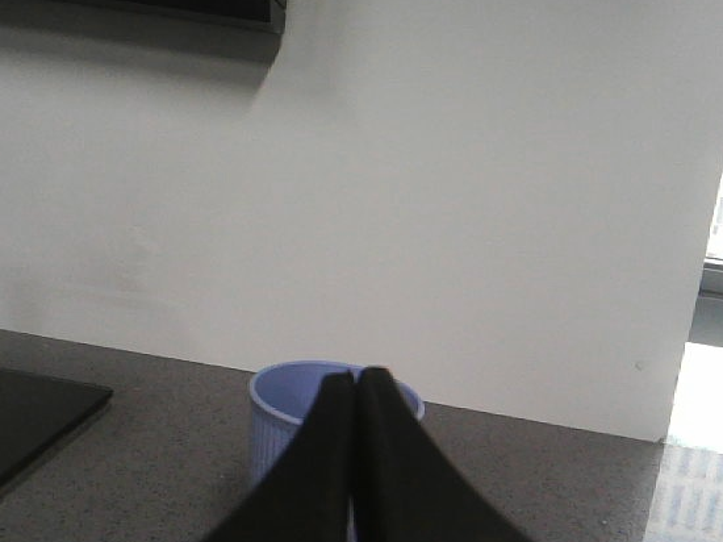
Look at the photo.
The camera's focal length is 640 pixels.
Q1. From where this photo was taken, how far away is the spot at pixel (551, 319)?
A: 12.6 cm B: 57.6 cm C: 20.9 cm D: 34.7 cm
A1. B: 57.6 cm

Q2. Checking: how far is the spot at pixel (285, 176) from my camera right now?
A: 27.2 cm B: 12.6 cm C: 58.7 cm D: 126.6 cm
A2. C: 58.7 cm

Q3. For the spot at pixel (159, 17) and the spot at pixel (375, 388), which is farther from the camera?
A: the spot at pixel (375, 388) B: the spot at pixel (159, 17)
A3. B: the spot at pixel (159, 17)

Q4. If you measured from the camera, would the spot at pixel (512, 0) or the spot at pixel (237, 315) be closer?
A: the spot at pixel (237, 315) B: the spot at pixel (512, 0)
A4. B: the spot at pixel (512, 0)

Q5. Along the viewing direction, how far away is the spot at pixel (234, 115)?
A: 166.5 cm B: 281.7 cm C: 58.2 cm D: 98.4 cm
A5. C: 58.2 cm

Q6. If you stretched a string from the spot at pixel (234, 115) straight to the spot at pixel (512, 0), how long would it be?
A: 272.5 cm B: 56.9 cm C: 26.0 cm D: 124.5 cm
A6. C: 26.0 cm

